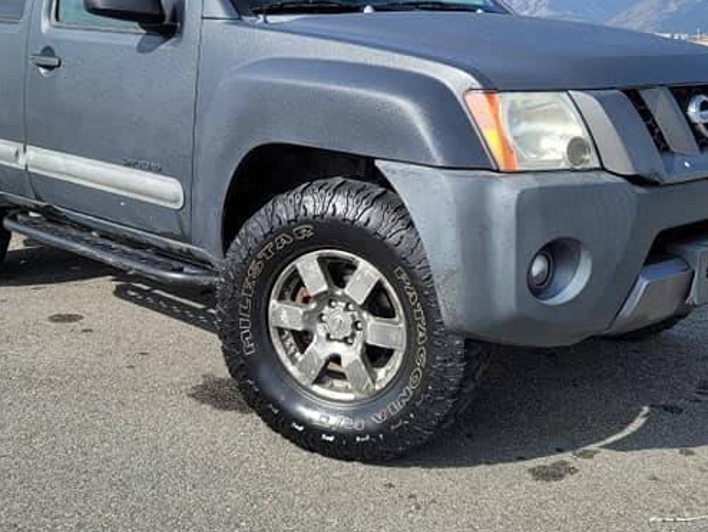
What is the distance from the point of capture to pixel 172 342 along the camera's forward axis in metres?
4.37

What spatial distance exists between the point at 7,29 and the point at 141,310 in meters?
1.45

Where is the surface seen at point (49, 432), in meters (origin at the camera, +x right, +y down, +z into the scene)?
(-1.01, 0.55, 3.34)

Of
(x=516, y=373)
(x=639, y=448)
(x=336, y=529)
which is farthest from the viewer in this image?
(x=516, y=373)

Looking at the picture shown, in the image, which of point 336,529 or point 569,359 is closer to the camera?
point 336,529

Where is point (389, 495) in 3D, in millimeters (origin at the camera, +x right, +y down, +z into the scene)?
(100, 659, 2976)

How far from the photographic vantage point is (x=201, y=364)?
13.4 feet

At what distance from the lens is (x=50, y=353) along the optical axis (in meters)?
4.16

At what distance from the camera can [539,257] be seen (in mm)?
2853

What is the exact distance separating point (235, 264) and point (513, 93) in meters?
1.07

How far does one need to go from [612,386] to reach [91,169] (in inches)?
87.0

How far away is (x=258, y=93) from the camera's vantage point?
3204 mm

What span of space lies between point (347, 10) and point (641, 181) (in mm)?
1298

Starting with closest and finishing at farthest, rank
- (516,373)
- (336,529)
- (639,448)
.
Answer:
(336,529) < (639,448) < (516,373)

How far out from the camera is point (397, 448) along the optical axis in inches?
121

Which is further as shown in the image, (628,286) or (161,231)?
(161,231)

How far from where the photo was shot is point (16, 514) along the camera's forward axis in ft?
9.09

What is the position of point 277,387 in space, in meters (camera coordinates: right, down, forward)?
(-0.25, 0.39, 3.27)

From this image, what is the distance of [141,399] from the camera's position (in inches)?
145

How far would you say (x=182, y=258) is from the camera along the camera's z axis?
3824mm

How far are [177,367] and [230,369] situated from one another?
75cm

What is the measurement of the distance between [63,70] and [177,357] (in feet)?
4.13

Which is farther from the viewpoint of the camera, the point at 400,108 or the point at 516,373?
the point at 516,373
